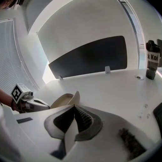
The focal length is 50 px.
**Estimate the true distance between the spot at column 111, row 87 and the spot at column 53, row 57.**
33 in

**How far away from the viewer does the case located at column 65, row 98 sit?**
9 in

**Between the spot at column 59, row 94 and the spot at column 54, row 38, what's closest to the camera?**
the spot at column 59, row 94

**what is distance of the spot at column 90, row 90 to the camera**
11 in

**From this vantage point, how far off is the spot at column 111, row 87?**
9 in

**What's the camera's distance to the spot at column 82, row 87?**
12 in

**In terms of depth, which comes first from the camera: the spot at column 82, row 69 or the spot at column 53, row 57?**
the spot at column 82, row 69

